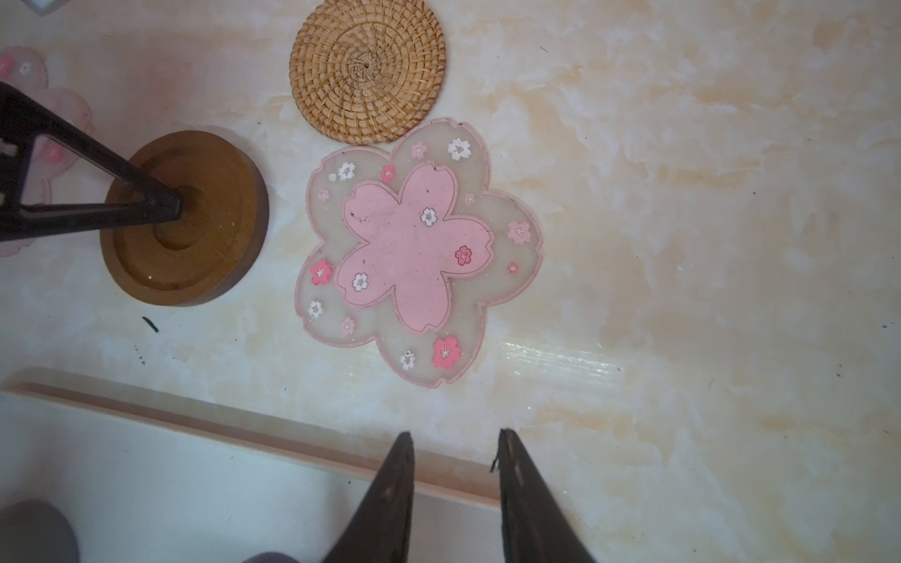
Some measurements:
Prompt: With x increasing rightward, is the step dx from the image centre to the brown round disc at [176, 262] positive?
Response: No.

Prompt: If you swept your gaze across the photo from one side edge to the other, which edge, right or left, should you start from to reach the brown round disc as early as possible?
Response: Left.

